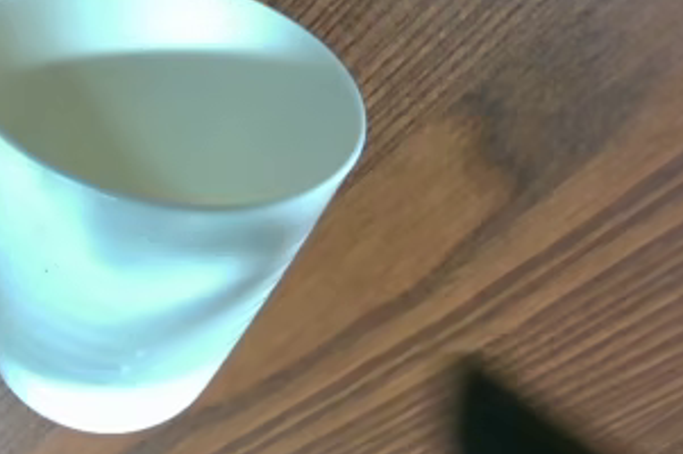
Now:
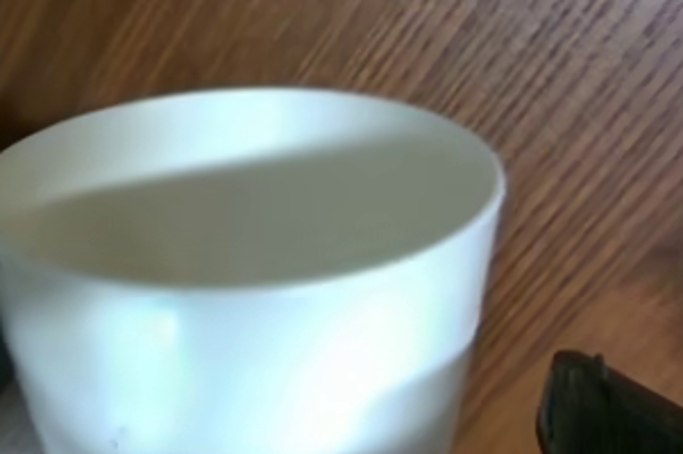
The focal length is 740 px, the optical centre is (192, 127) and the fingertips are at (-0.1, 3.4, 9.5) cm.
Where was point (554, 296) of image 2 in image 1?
[388, 127]
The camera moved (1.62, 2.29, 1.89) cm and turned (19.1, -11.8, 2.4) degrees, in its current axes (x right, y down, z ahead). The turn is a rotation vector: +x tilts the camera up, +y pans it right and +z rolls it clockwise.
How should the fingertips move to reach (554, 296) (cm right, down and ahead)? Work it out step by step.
Same point in image 1: (388, 127)
Lens distortion: small
Corrected for the turn = (388, 127) rotated by (-19.1, 11.8, -2.4) degrees = (588, 382)
Shift in y = 382 - 296 = 86 px
Pixels from centre = 382 - 127 = 255 px
Depth = (focal length · move down - pixels from centre · move ahead) / shift = (740 · 2.29 - 255 · 1.89) / 86 = (1694.6 - 481.95) / 86 = 1212.65 / 86 = 14.1 cm
Right of the camera = (x - centre x) · depth / focal length = (554 - 192) · 14.1 / 740 = 6.9 cm
Down from the camera = (y - centre y) · depth / focal length = (296 - 127) · 14.1 / 740 = 3.2 cm
From the fingertips = (right, down, depth) - fingertips = (6.9, 3.2, 14.1) - (-0.1, 3.4, 9.5) = (7.0, -0.2, 4.6) cm
Between the fingers? no
